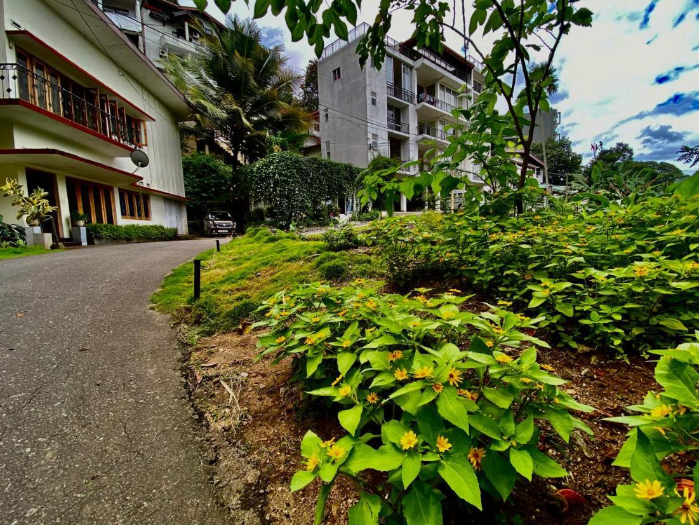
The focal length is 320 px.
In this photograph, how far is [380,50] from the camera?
1.78 meters

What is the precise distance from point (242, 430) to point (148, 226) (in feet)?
45.8

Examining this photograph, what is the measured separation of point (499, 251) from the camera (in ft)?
6.97

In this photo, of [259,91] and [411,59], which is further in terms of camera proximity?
[411,59]

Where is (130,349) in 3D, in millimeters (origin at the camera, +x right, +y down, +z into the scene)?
(-1634, 648, 2432)

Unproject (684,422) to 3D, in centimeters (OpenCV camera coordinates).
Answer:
(73, 35, 66)

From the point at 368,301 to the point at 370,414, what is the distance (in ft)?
1.80

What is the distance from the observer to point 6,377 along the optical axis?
2.06 m

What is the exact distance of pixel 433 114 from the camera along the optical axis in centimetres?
2341

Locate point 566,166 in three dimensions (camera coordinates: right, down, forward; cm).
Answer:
(2489, -1101, 3532)

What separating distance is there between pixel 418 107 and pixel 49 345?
24.0 m

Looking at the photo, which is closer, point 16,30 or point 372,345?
point 372,345

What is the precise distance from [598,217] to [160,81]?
16.6 metres

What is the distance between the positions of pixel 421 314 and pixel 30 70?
12.7 m

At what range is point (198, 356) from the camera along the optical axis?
230cm

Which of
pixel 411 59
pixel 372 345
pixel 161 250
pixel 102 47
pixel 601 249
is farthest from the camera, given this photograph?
pixel 411 59

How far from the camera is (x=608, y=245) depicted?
187cm

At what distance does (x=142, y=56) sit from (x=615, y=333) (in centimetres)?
1616

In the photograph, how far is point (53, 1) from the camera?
9.19 metres

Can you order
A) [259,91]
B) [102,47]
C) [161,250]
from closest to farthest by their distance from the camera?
[161,250] < [102,47] < [259,91]

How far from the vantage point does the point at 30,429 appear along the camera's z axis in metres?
1.59

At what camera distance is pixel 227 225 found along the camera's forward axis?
1451 cm

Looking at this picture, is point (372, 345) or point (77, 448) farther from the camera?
point (77, 448)
